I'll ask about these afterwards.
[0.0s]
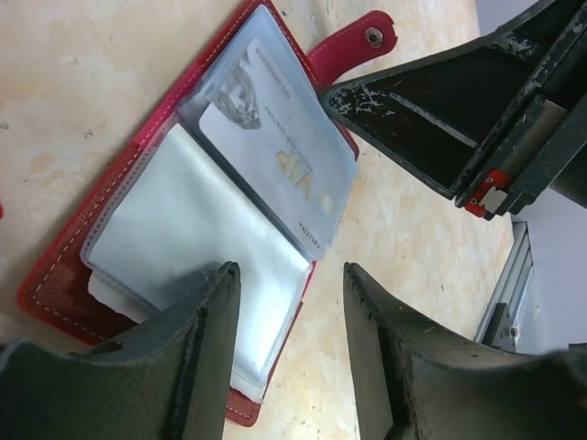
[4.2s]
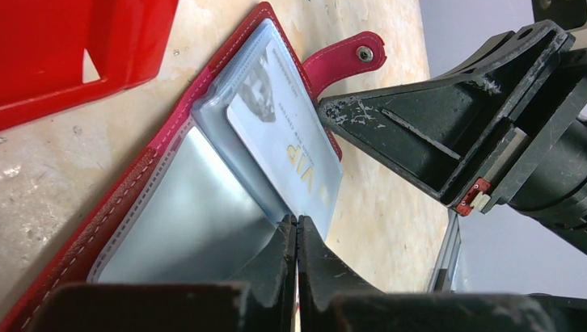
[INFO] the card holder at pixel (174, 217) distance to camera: 111 millimetres
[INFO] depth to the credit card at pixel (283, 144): 149 millimetres
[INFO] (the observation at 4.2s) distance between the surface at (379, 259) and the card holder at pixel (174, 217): 209 millimetres
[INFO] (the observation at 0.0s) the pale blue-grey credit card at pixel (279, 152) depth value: 173 millimetres
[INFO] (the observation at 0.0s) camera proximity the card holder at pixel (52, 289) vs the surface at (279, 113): the card holder at pixel (52, 289)
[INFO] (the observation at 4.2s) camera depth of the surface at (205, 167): 125 millimetres
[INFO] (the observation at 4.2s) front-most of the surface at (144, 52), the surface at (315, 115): the surface at (144, 52)
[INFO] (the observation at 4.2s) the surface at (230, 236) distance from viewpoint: 131 millimetres
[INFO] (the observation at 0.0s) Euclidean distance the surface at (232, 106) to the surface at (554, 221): 615 millimetres
